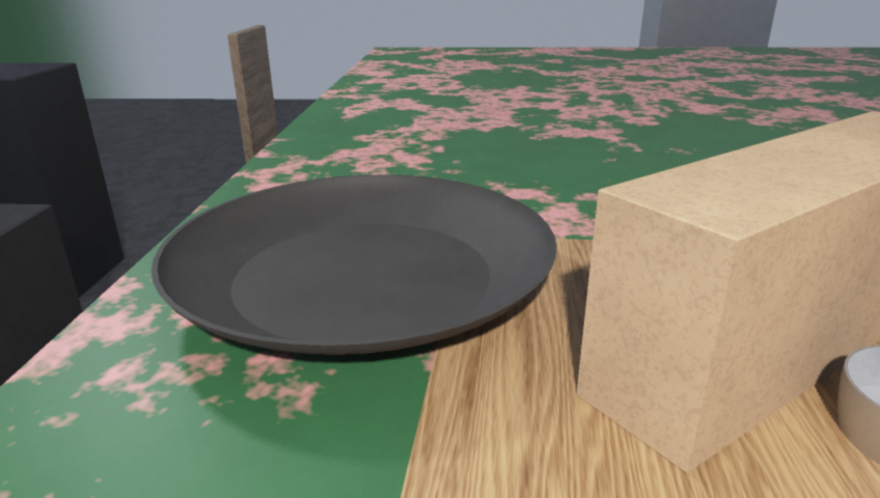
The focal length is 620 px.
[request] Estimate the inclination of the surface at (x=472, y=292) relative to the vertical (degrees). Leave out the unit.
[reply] 90
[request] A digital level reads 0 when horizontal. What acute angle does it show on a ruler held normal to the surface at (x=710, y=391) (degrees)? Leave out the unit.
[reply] 1
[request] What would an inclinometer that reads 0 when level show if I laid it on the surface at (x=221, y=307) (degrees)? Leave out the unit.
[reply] 27
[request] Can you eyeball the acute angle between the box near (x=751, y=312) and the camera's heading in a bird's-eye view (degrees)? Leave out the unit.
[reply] 56
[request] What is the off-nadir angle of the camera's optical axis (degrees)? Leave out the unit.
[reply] 65
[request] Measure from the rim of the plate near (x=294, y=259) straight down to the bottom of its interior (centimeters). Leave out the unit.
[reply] 2.6
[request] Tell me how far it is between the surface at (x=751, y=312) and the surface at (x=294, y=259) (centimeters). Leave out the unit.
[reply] 28.6
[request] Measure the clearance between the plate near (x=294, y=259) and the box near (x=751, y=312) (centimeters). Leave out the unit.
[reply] 4.4
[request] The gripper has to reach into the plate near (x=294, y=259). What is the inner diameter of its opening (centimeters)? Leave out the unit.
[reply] 23.6
